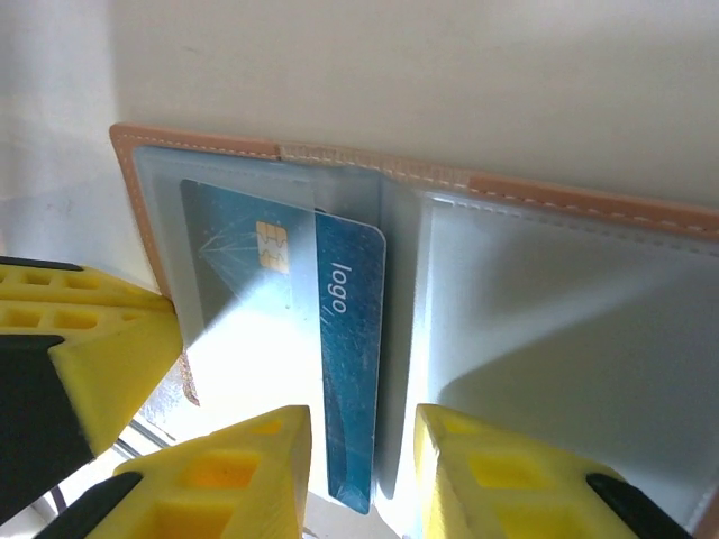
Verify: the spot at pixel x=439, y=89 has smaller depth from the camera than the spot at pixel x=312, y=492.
yep
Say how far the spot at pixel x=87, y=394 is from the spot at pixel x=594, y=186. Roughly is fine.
0.12 m or so.
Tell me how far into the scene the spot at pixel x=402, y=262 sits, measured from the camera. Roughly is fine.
It's roughly 0.09 m from the lens.
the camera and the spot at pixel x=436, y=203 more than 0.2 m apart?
nope
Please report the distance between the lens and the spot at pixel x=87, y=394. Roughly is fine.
It's roughly 0.11 m from the lens.
